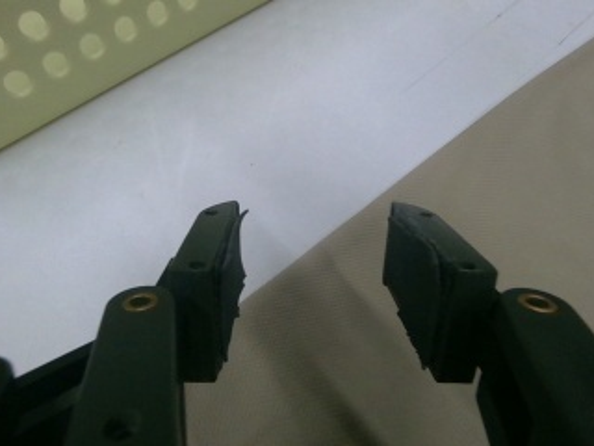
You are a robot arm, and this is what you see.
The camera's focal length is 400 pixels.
foreground pick, the point at (433,402) vs the point at (175,223): The point at (433,402).
depth at the point at (166,99): 16.8 cm.
3D dist the point at (431,409) to the point at (361,19): 17.1 cm.
estimated 3D distance, the point at (175,264) to the point at (433,402): 7.7 cm.
